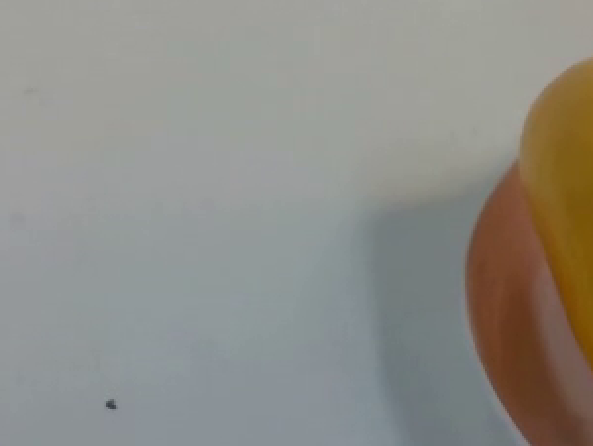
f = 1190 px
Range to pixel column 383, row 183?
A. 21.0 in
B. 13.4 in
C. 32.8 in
B. 13.4 in

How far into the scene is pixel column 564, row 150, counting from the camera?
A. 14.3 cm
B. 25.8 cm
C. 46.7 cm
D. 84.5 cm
B. 25.8 cm

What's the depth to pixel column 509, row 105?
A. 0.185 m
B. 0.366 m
B. 0.366 m

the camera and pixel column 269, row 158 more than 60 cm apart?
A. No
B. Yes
A. No

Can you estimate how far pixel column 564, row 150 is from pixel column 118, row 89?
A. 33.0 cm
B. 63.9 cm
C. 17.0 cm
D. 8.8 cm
C. 17.0 cm

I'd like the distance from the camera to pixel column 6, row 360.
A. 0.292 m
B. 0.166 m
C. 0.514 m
A. 0.292 m

